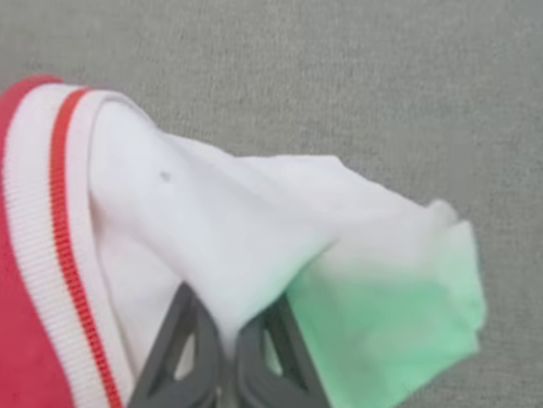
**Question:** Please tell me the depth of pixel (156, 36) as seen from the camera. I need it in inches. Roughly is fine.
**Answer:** 13 inches

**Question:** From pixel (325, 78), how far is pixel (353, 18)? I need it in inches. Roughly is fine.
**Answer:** 2 inches

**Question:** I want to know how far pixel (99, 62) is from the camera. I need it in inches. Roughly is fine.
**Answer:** 12 inches

